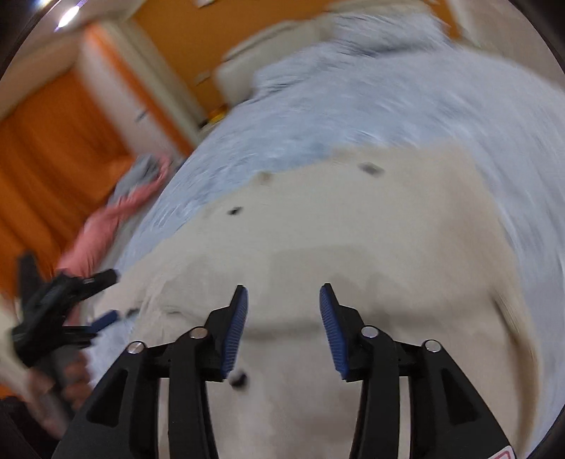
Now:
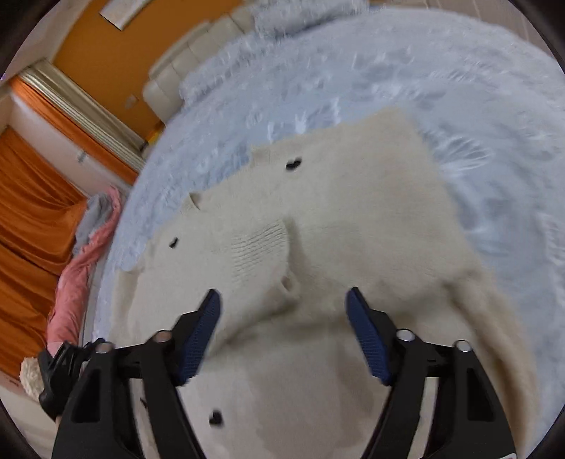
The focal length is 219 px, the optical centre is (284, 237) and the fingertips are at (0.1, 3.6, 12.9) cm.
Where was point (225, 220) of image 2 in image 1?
[295, 202]
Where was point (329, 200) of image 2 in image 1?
[400, 209]
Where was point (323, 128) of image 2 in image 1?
[400, 147]
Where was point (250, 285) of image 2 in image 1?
[305, 268]
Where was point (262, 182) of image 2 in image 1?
[341, 179]
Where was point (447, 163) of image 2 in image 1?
[502, 202]
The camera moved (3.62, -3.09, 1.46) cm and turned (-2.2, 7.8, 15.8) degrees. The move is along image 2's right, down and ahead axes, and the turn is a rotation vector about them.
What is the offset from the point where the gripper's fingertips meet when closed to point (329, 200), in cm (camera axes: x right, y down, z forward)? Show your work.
Same point in image 1: (400, 209)
Lens distortion: too large to triangulate
Depth by eye: about 18.8 cm
Right of the camera: about 4.0 cm
Down from the camera: about -3.3 cm
From the fingertips = (right, down, depth) - fingertips = (4.0, -3.3, 18.8) - (0.1, 3.6, 12.9) = (3.9, -6.9, 5.9) cm
Would closing now pinch that exact spot? no
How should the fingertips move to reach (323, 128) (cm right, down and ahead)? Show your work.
Same point in image 1: (400, 147)
Lens distortion: too large to triangulate
Depth by eye: about 24.4 cm
Right of the camera: about 4.9 cm
Down from the camera: about -13.6 cm
From the fingertips = (right, down, depth) - fingertips = (4.9, -13.6, 24.4) - (0.1, 3.6, 12.9) = (4.8, -17.2, 11.5) cm
Would closing now pinch that exact spot? no
